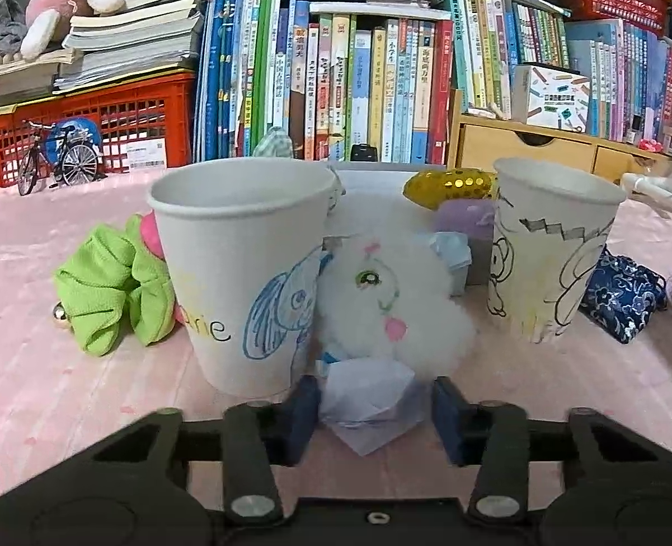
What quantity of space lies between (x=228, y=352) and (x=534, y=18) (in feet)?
2.28

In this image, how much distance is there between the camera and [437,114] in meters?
0.57

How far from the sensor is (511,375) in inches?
7.43

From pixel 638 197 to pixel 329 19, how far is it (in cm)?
54.6

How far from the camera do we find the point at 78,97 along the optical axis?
0.46 metres

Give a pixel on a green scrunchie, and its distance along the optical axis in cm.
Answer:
[112,290], 18.1 cm

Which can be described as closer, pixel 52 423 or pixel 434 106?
pixel 52 423

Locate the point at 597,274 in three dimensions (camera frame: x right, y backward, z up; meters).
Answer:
(0.172, -0.238, 0.000)

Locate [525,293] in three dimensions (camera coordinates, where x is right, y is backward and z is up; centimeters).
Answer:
(9.9, -20.4, -1.0)

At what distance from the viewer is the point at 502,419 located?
0.09m

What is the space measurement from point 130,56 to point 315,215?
1.604 ft

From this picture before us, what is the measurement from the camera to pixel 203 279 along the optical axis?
5.76 inches

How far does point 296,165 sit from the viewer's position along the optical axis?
18.3 cm

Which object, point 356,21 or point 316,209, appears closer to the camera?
point 316,209

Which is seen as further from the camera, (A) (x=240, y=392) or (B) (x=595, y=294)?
(B) (x=595, y=294)

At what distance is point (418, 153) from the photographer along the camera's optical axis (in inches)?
24.09

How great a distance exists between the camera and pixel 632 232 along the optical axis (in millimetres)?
396

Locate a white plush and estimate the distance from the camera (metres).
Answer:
(398, 301), 0.181 metres

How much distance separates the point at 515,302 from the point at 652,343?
109 mm

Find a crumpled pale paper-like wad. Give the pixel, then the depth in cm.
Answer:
(367, 399), 13.7 cm
